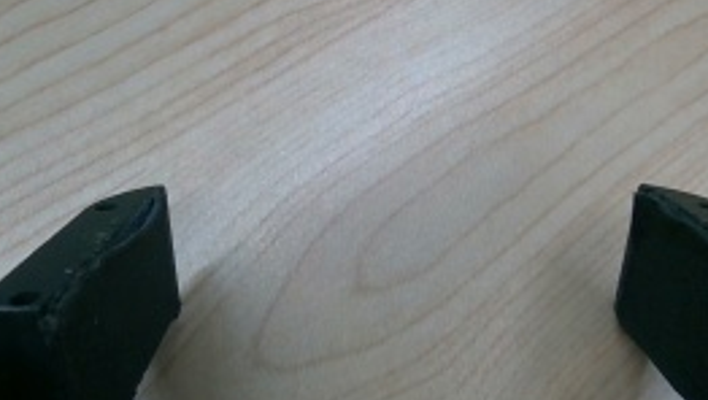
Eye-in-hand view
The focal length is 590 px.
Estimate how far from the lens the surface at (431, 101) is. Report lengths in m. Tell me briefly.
The surface at (431, 101) lies at roughly 0.121 metres from the camera.

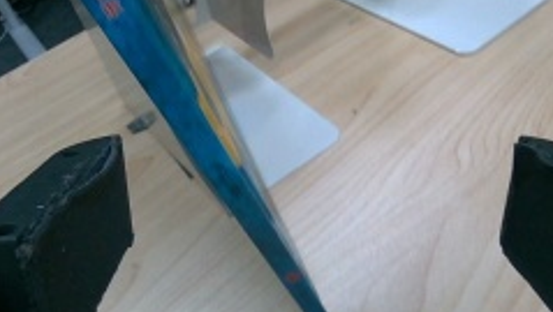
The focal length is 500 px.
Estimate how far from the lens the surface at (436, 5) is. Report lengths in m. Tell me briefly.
The surface at (436, 5) lies at roughly 0.362 metres from the camera.

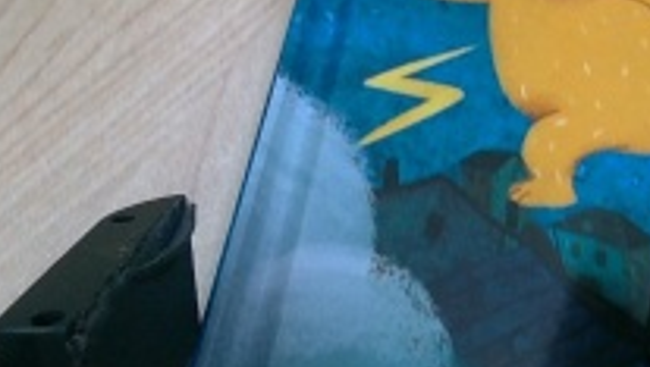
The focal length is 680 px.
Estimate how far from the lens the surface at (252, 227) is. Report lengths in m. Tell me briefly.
The surface at (252, 227) lies at roughly 0.103 metres from the camera.

